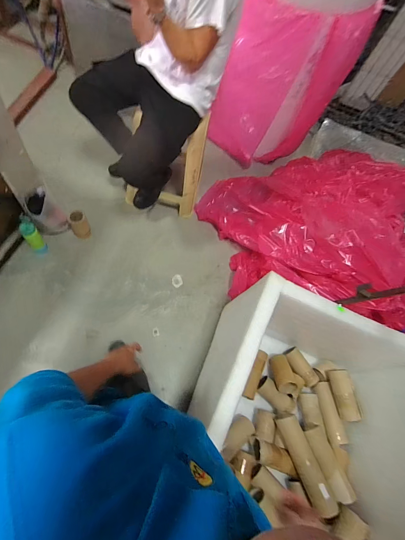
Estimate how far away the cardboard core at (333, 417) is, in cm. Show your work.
Edges: (321, 381), (340, 446)
Actual span ≈ 29.2 cm
Apparent span = √((340 - 321)² + (446 - 381)²) = 68 px
Focal length ≈ 270 px
Distance from the camera = focal length × actual span / apparent span = 270 × 29.2 / 68 = 115.9 cm
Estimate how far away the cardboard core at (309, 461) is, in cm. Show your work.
Edges: (283, 416), (331, 518)
Actual span ≈ 42.5 cm
Apparent span = √((331 - 283)² + (518 - 416)²) = 113 px
Distance from the camera = focal length × actual span / apparent span = 270 × 42.5 / 113 = 101.5 cm
